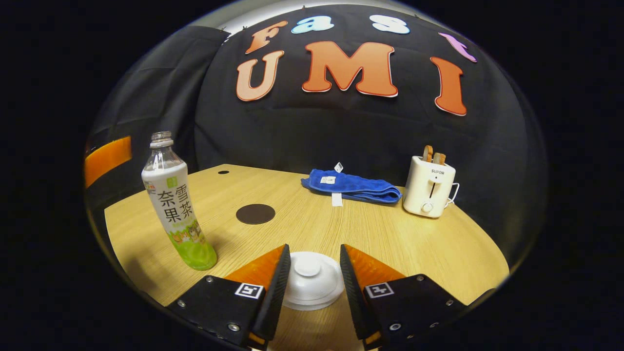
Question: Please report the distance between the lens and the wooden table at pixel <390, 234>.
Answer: 281mm

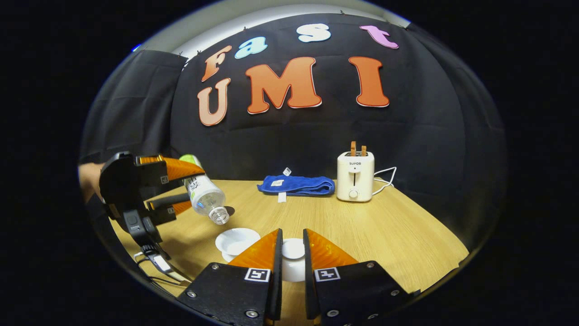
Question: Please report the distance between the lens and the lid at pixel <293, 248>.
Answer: 113mm

